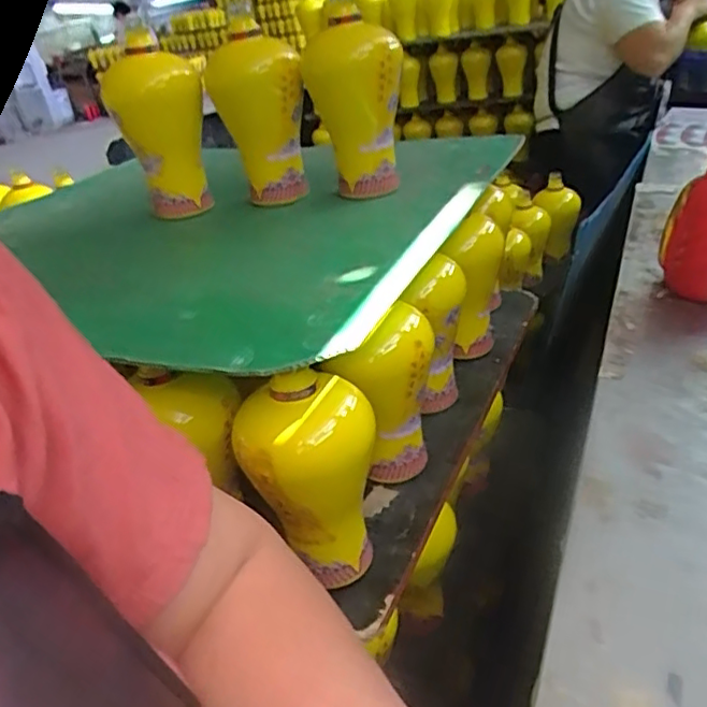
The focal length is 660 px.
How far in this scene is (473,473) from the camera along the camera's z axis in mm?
896

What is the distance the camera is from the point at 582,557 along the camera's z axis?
1.487ft

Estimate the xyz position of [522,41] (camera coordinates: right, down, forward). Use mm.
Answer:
(316, -583, 1232)

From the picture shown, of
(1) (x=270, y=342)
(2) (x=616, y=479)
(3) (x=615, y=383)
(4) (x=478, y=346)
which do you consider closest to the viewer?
(1) (x=270, y=342)

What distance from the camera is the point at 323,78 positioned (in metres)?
0.637

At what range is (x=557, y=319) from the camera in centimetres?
149.2

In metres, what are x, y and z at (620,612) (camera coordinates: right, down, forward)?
(0.165, 0.161, 0.408)

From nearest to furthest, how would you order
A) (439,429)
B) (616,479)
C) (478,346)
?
1. (616,479)
2. (439,429)
3. (478,346)

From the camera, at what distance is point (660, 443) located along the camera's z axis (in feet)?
1.792

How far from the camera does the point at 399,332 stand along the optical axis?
579 millimetres

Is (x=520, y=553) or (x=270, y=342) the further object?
(x=520, y=553)

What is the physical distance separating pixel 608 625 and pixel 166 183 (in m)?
0.589

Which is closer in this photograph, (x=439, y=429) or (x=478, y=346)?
(x=439, y=429)

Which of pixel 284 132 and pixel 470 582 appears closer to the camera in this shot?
pixel 284 132

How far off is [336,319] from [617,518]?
0.824ft

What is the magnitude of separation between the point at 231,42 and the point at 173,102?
91mm

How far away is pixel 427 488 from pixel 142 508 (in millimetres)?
410

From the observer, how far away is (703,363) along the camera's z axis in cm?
64.0

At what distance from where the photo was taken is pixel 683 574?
43.3 centimetres

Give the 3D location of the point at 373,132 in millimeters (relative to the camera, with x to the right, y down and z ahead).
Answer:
(20, -221, 659)

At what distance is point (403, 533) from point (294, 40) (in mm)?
469

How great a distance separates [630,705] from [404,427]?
30.3 cm

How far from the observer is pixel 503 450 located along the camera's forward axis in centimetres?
100.7
